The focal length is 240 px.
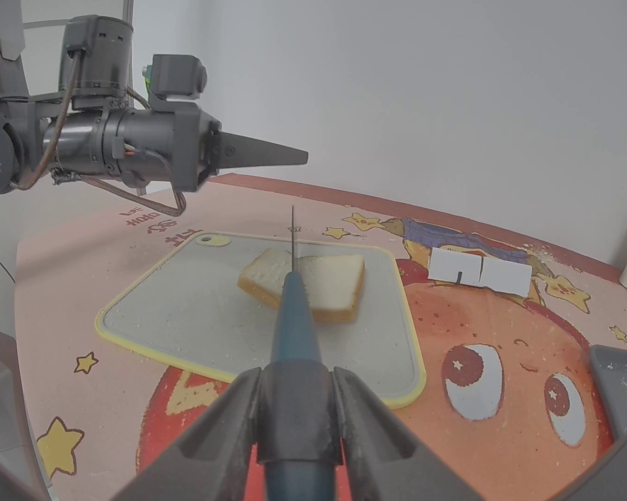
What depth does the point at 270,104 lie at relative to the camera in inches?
21.97

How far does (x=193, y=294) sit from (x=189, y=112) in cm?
15.0

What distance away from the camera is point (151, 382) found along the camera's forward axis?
0.402 feet

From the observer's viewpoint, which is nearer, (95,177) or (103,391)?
(103,391)

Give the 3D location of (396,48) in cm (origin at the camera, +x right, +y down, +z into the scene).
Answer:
(16.6, -39.2, 37.2)

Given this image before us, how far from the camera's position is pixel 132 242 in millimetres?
285

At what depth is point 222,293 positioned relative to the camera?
0.20 metres

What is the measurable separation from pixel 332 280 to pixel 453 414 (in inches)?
5.18

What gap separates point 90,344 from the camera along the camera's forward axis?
136 millimetres

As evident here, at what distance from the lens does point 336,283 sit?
0.20 meters

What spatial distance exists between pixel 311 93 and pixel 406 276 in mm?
472

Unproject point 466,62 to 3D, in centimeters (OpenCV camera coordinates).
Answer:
(28.1, -33.7, 32.5)

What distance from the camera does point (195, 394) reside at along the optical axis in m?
0.12

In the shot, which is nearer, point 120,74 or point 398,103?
point 120,74

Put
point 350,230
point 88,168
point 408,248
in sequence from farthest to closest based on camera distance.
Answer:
point 350,230 > point 408,248 > point 88,168

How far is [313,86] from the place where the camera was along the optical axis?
1.600 feet

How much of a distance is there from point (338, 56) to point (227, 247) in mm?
467

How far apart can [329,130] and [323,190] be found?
140 mm

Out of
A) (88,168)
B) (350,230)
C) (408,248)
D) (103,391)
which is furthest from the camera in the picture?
(350,230)

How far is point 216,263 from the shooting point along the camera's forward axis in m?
0.25

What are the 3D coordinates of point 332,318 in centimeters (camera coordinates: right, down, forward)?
(1.4, 5.0, 17.5)

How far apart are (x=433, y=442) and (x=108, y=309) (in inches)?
10.22
